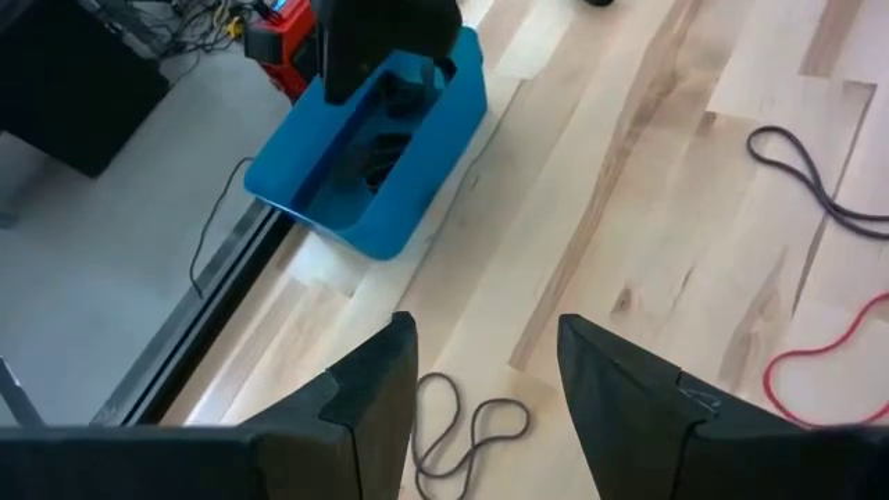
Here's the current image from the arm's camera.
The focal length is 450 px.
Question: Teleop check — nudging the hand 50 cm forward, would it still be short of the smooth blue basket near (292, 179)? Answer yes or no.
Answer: No

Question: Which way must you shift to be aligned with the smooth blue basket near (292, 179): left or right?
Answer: Left

